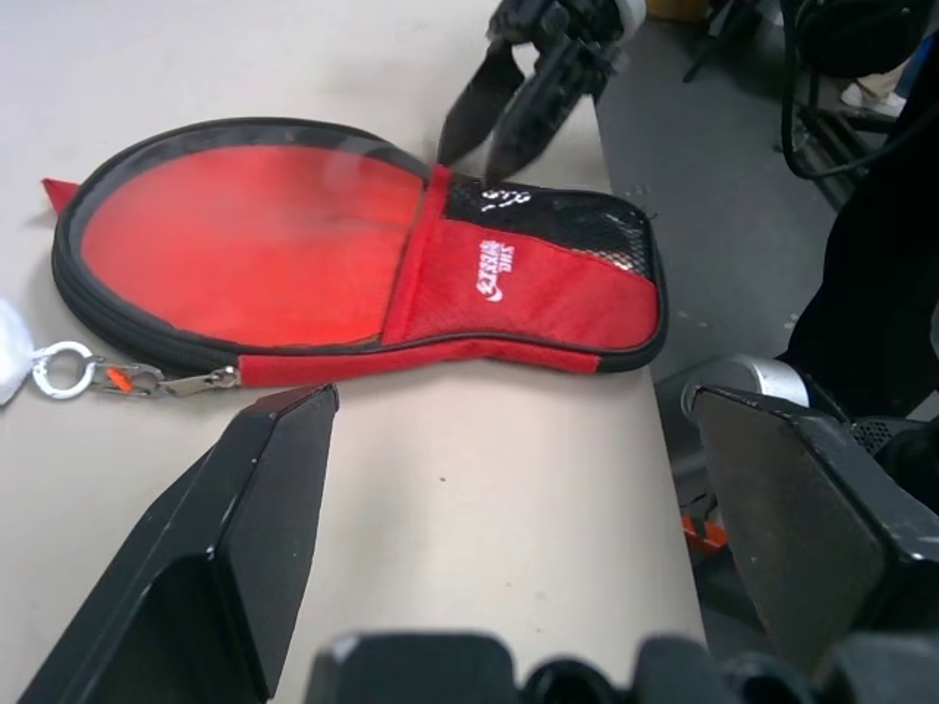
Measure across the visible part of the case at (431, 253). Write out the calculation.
Real size ~ 26.8 cm
Endpoints: (52, 253), (658, 253)
Size in pixels = 658 - 52 = 606 px
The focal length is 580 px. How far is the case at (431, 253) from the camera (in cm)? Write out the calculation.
Distance = focal length * real size / size in pixels = 580 * 26.8 / 606 = 25.7 cm
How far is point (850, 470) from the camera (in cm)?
6.7
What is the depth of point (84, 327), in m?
0.233
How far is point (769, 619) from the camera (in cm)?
8.0
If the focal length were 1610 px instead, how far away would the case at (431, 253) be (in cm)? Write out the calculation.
Distance = focal length * real size / size in pixels = 1610 * 26.8 / 606 = 71.2 cm
